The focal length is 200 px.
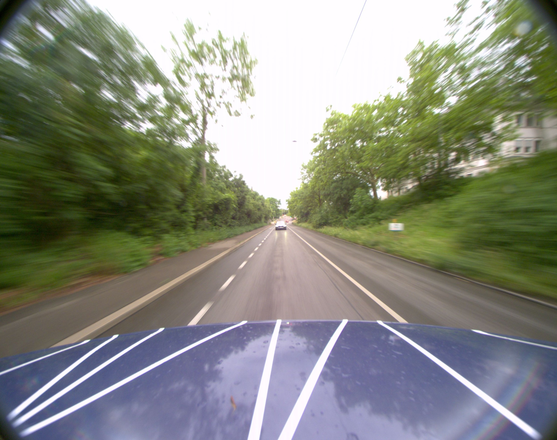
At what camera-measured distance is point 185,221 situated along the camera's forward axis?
1106 centimetres

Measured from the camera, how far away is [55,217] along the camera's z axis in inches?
189

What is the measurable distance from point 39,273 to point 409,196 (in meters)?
21.4

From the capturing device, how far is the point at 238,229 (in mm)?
20805

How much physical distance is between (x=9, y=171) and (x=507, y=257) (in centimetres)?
1188

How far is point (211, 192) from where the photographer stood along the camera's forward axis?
14992 mm

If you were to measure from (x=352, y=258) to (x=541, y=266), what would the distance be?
5.15 meters

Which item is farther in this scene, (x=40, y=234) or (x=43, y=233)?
(x=43, y=233)

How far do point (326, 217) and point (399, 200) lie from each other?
11.2 metres

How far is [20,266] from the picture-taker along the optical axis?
13.5 ft

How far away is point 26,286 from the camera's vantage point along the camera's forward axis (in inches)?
154

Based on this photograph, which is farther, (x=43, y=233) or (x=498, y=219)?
(x=498, y=219)

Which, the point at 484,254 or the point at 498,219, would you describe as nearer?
the point at 484,254

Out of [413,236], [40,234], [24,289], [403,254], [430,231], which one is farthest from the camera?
[413,236]

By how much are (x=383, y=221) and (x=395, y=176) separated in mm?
3493

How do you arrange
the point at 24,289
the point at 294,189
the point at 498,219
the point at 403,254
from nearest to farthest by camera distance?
the point at 24,289 → the point at 498,219 → the point at 403,254 → the point at 294,189

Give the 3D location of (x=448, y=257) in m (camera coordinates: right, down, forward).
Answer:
(5.74, 1.19, 6.67)

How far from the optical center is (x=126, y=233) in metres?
7.19

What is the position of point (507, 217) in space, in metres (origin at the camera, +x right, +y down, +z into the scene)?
(6.53, -0.12, 5.61)

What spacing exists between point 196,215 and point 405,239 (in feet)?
41.3

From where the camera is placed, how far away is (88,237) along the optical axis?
6908 millimetres

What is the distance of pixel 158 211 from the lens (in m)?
8.80

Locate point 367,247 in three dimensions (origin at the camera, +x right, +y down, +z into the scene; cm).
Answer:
(526, 152, 1173)
